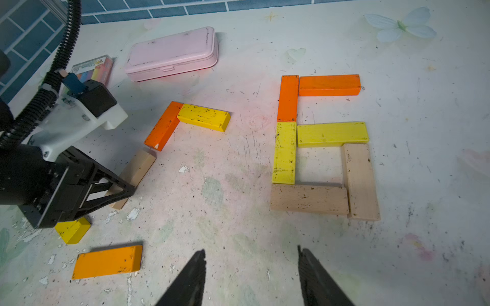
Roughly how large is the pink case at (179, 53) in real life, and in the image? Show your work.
True size ≈ 20.5 cm
Edge pixels: (124, 66), (218, 44)
Size in the image = √((218 − 124)² + (66 − 44)²) = 97 px
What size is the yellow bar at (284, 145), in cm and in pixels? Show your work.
True size ≈ 8.7 cm
Edge pixels: (283, 183), (285, 122)
Size in the image = √((285 − 283)² + (183 − 122)²) = 61 px
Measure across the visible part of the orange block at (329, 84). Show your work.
True size ≈ 3.1 cm
Edge pixels: (329, 75), (330, 95)
Size in the image = √((330 − 329)² + (95 − 75)²) = 20 px
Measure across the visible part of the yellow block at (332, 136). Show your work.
True size ≈ 3.1 cm
Edge pixels: (332, 123), (333, 146)
Size in the image = √((333 − 332)² + (146 − 123)²) = 23 px
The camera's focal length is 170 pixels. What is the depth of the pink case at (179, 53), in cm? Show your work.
Depth = focal length × true size ÷ size in the image = 170 × 20.5 ÷ 97 = 35.9 cm
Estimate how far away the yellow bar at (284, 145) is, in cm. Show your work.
Depth = focal length × true size ÷ size in the image = 170 × 8.7 ÷ 61 = 24.2 cm
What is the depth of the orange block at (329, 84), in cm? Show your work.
Depth = focal length × true size ÷ size in the image = 170 × 3.1 ÷ 20 = 26.4 cm
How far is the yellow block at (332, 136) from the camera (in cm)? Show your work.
Depth = focal length × true size ÷ size in the image = 170 × 3.1 ÷ 23 = 22.9 cm
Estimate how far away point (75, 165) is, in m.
0.174
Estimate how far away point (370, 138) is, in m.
0.239
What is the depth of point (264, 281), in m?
0.195
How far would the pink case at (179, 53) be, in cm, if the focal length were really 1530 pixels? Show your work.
Depth = focal length × true size ÷ size in the image = 1530 × 20.5 ÷ 97 = 323.4 cm
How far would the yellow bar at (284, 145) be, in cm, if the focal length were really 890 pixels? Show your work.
Depth = focal length × true size ÷ size in the image = 890 × 8.7 ÷ 61 = 126.9 cm
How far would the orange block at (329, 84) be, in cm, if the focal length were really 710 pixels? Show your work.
Depth = focal length × true size ÷ size in the image = 710 × 3.1 ÷ 20 = 110.0 cm
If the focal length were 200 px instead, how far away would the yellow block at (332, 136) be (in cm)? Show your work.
Depth = focal length × true size ÷ size in the image = 200 × 3.1 ÷ 23 = 27.0 cm
